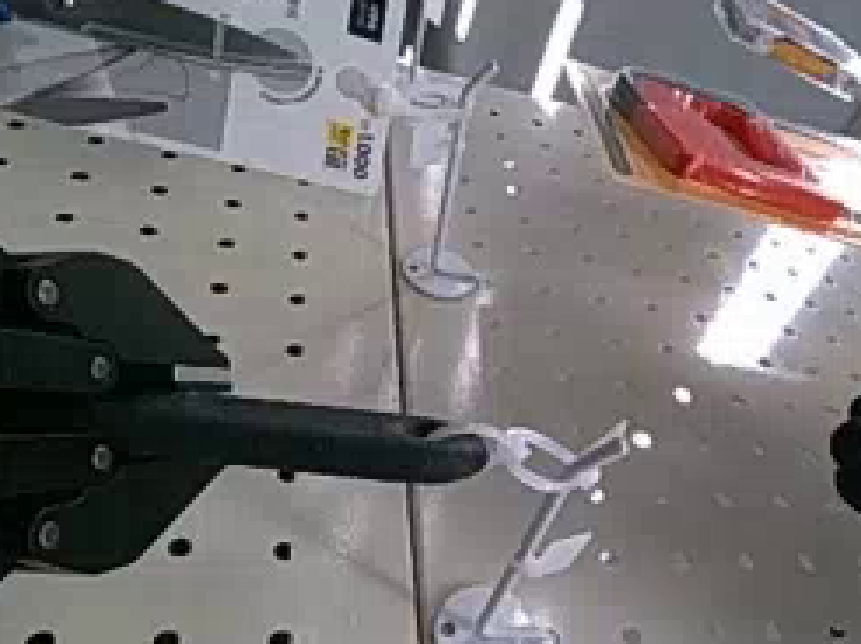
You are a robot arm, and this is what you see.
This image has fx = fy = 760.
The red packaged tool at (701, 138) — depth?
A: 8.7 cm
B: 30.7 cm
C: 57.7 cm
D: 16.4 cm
B
